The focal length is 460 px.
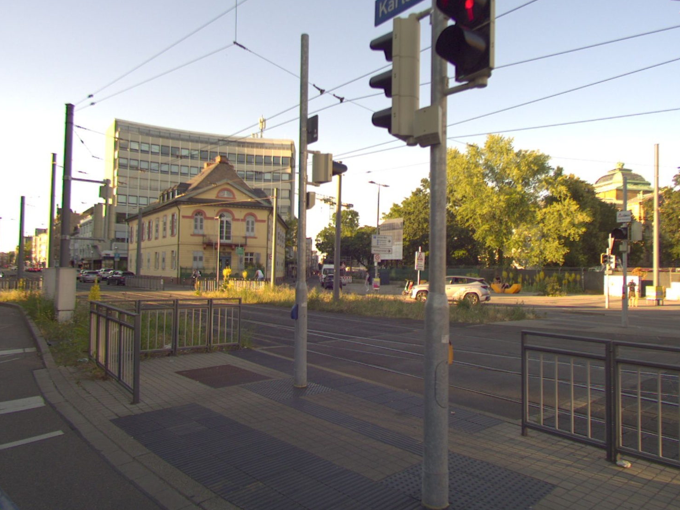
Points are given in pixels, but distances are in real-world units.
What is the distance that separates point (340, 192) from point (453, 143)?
18.3m

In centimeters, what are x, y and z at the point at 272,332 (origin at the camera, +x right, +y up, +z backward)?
(-174, -196, -1201)

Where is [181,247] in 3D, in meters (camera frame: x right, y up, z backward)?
(-17.28, 0.82, -50.51)

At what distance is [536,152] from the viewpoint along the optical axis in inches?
2426

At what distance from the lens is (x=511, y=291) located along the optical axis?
44.4 m

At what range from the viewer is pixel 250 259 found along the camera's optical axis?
5304cm

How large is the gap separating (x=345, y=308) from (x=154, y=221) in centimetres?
4675

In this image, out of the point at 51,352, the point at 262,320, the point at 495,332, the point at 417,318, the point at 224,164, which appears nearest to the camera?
the point at 51,352

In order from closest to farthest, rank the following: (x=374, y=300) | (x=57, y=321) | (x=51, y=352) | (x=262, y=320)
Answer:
(x=51, y=352), (x=57, y=321), (x=262, y=320), (x=374, y=300)

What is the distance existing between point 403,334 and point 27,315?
430 inches

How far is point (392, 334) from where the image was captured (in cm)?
1211

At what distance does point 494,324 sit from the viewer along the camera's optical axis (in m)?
14.8

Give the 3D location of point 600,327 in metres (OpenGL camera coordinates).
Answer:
(8.09, -2.19, -14.20)

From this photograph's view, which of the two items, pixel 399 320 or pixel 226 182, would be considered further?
pixel 226 182

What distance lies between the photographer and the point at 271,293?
26.9m

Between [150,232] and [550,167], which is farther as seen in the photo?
[550,167]

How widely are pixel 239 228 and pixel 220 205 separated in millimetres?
3144

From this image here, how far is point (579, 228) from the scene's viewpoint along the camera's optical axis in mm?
69080

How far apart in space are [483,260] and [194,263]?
132 ft

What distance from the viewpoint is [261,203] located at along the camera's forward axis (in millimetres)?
53055

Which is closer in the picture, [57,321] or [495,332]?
[57,321]

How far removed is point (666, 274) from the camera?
3998 cm

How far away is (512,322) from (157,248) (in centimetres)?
5124
